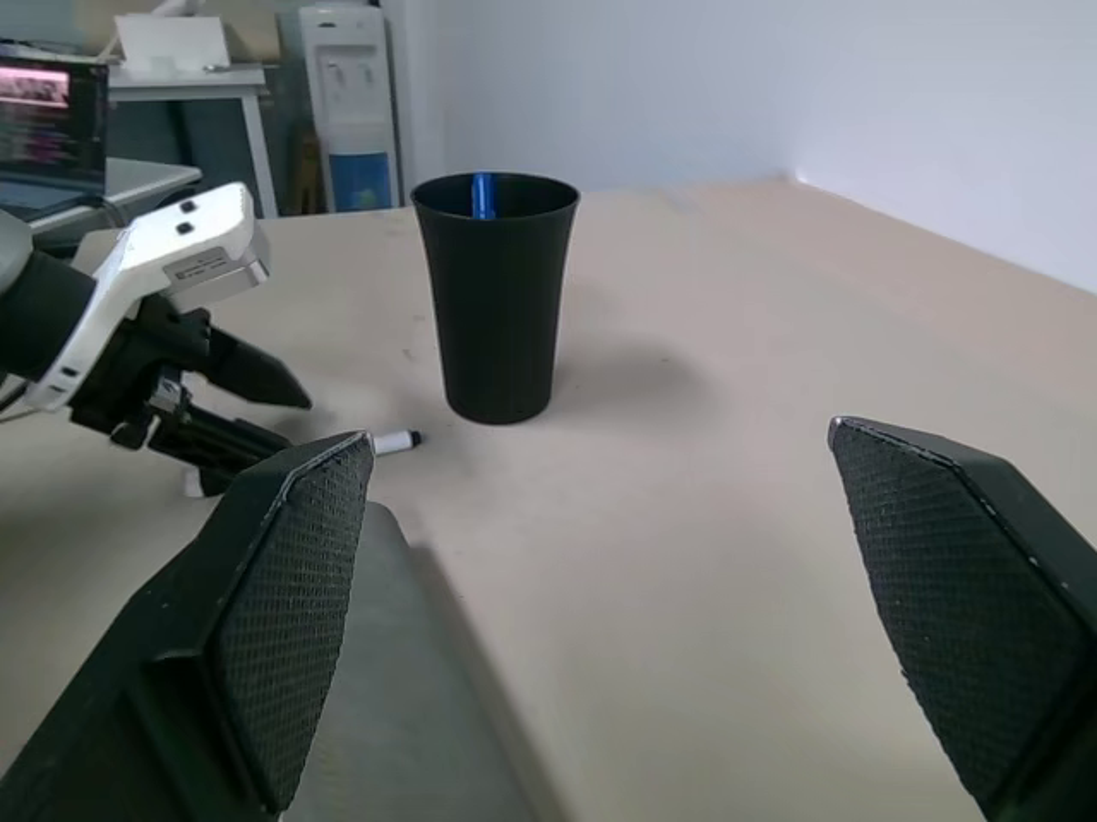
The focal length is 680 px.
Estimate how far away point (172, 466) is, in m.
0.329
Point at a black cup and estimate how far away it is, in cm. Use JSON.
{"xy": [477, 290], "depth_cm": 32.4}
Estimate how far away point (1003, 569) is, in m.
0.065
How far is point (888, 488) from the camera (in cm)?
8.6
